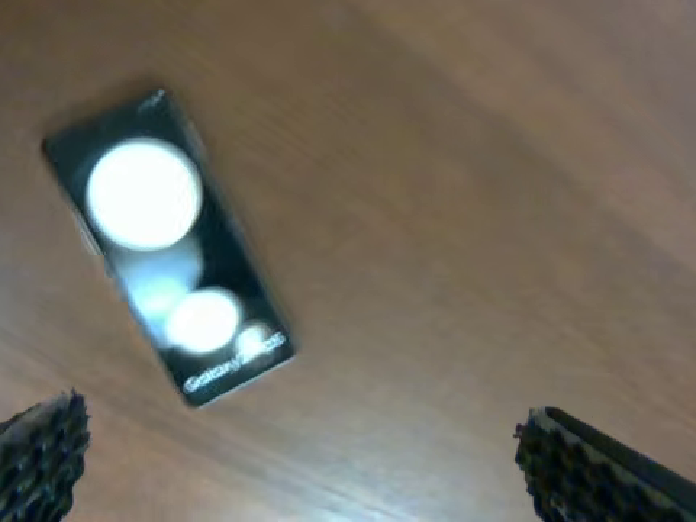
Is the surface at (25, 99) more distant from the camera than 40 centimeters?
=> No.
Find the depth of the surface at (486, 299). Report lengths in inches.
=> 11.9
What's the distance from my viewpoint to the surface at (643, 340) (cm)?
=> 33.6
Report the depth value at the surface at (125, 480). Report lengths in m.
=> 0.260
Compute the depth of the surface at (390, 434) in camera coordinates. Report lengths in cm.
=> 29.8
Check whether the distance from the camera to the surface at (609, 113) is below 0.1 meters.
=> No.
